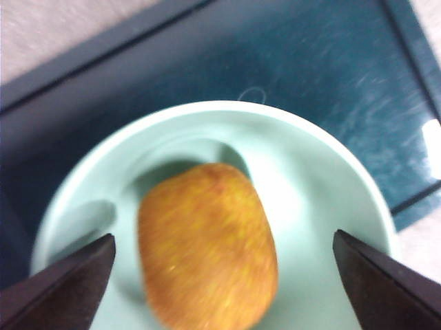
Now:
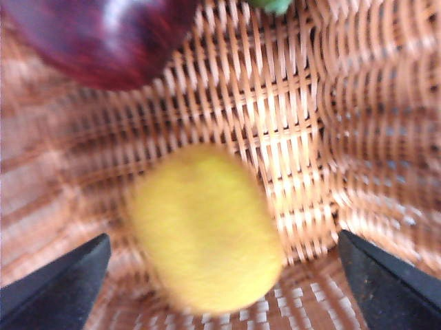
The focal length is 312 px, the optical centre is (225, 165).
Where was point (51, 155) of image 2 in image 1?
out of view
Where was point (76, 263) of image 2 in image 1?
on the gripper
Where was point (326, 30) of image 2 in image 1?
out of view
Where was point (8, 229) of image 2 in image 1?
out of view
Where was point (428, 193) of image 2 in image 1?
out of view
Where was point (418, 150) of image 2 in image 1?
out of view
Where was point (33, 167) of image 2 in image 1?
out of view
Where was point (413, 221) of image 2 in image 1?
out of view
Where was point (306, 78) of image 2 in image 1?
out of view
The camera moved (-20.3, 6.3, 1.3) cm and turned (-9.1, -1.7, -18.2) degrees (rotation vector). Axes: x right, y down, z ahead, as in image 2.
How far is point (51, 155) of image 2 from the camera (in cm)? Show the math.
Same point in image 1: out of view, so can't triangulate
Depth by eye: about 15.2 cm
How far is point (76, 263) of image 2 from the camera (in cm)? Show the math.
Same point in image 1: it moves with the camera, so can't triangulate
Depth by eye: about 9.8 cm
